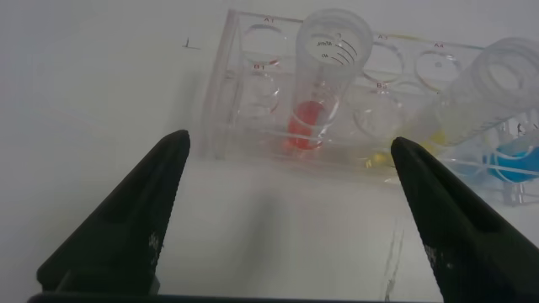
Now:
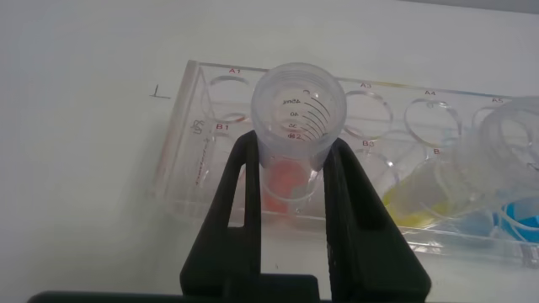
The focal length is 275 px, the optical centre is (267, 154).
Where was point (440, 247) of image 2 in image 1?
hidden
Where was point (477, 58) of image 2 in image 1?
[488, 20]
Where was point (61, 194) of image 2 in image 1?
[111, 130]
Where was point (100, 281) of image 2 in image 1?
hidden
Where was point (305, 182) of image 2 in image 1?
[329, 111]
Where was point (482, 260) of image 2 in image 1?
hidden
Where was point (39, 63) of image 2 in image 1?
[78, 14]
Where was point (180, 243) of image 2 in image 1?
[215, 173]
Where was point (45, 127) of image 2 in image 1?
[90, 72]
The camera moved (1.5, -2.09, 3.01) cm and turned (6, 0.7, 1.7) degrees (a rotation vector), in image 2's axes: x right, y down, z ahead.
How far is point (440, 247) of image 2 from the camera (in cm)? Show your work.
In image 1: hidden, so can't triangulate
Depth by eye ≈ 18.3 cm
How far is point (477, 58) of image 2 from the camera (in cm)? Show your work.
In image 1: (488, 20)
Lens distortion: small
Without the rotation = (488, 20) rotated by (-6, -0.7, -1.7) degrees = (469, 49)
Shift in y = 49 - 58 = -9 px, too small to triangulate
Depth by eye ≈ 26.0 cm
